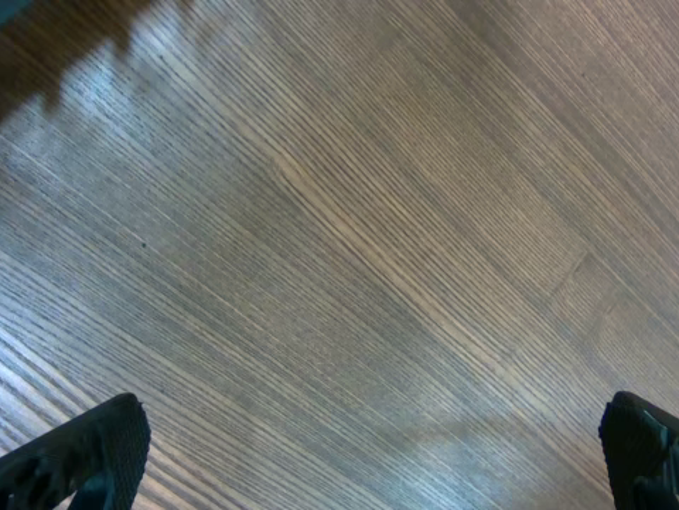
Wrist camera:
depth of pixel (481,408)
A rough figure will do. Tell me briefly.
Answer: 246 millimeters from the camera.
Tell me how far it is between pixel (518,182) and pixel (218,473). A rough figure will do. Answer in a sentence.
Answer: They're about 214 millimeters apart.
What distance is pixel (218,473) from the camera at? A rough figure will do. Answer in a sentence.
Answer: The depth is 215 millimeters.
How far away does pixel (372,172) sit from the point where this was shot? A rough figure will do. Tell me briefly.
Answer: Estimated at 232 millimeters.
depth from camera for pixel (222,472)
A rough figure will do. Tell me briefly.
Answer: Roughly 216 millimeters.
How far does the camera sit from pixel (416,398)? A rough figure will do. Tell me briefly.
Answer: About 237 millimeters from the camera.
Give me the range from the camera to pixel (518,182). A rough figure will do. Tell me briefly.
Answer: 251 millimeters from the camera.
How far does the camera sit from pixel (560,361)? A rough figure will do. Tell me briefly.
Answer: Close to 257 millimeters.
